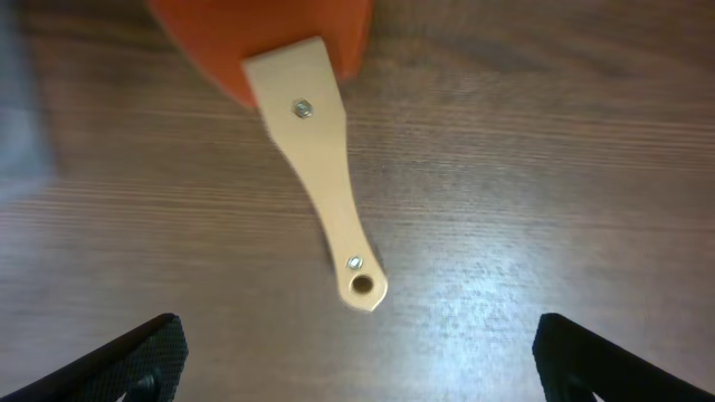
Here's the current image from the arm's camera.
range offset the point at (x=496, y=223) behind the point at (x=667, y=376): 0.13 meters.
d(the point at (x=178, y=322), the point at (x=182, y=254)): 0.10 meters.
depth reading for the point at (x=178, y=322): 0.10 meters.
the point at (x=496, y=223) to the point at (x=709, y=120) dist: 0.11 meters.
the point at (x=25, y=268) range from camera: 0.19 meters.
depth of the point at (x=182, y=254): 0.19 meters.
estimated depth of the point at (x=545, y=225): 0.19 meters.
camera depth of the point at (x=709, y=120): 0.18 meters.
